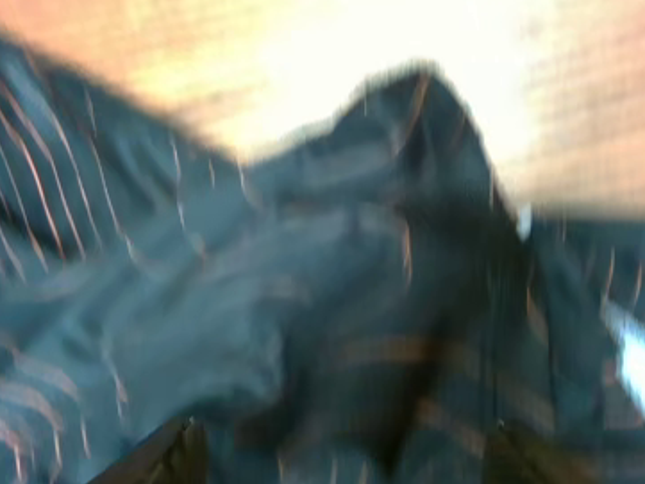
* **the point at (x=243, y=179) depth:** 20.0cm
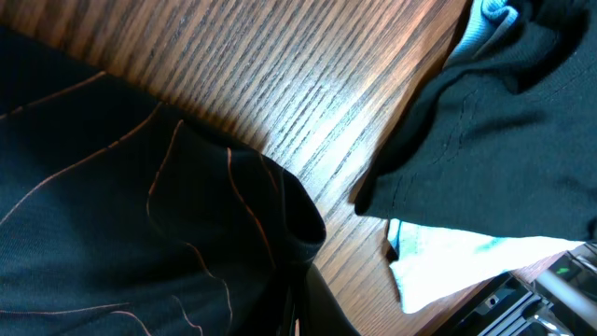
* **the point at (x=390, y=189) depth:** 12.5cm
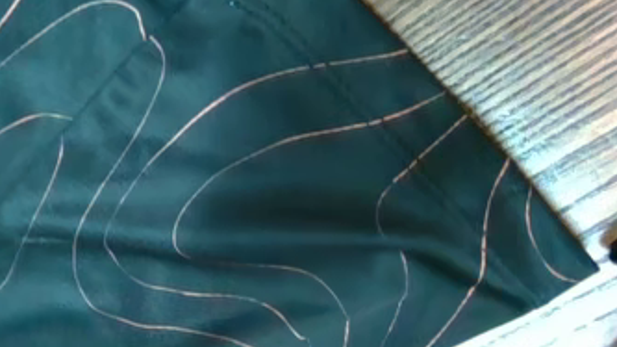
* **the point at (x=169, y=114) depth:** 16.0cm
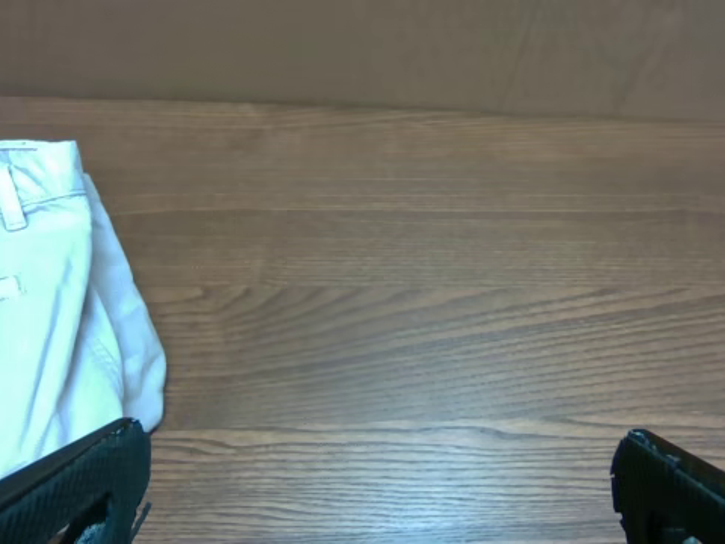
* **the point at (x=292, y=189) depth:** 49.4cm
